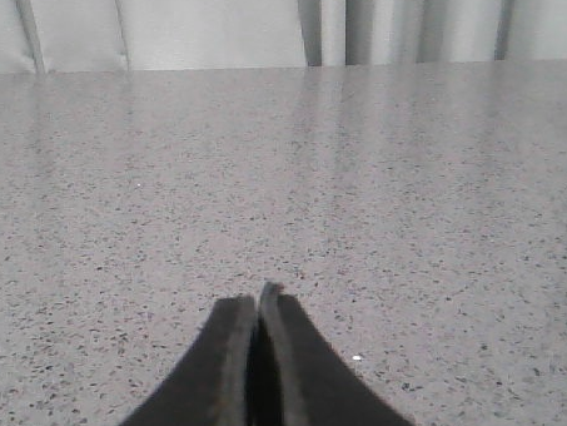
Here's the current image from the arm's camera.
Prompt: Please determine how far apart the surface at (x=237, y=286) and the surface at (x=188, y=333) are.
Response: around 3.9 cm

Prompt: Could you estimate how far the surface at (x=85, y=323) is from the camera?
Response: around 25.2 cm

Prompt: What's the depth of the surface at (x=492, y=232) in this frame?
Response: around 33.1 cm

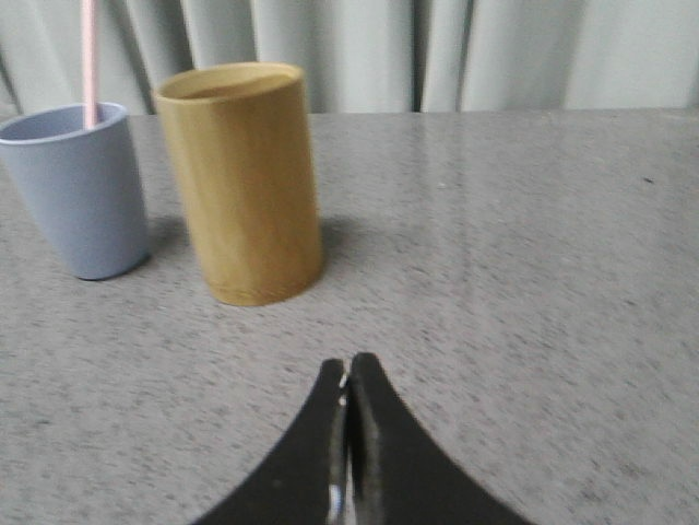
Prompt: Please determine how far apart the surface at (x=256, y=168) and the surface at (x=51, y=435) are.
Response: around 16.1 cm

Prompt: Could you estimate how far the surface at (x=306, y=499) is from the camera?
Response: around 6.5 cm

Prompt: What's the depth of the surface at (x=256, y=168) in this frame?
Response: around 28.1 cm

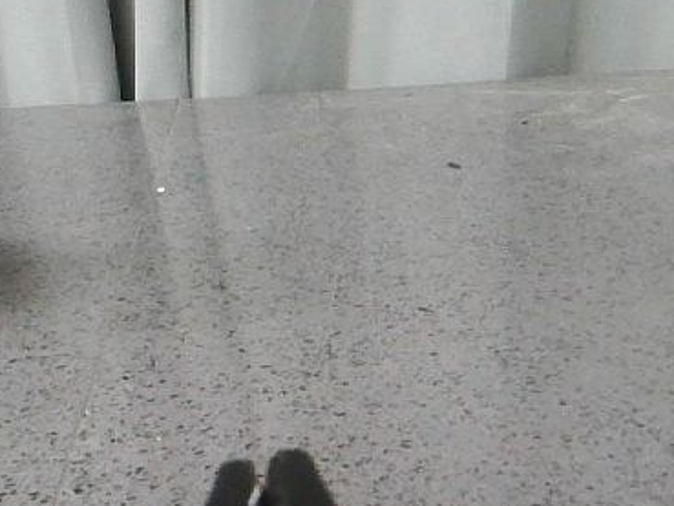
Prompt: Please determine how far apart the surface at (x=632, y=342) and the surface at (x=346, y=198) are.
Response: around 18.1 cm

Prompt: Could you estimate how far the surface at (x=346, y=198) is from the camera?
Response: around 46.3 cm

Prompt: What's the depth of the surface at (x=632, y=342) in this frame?
Response: around 32.3 cm

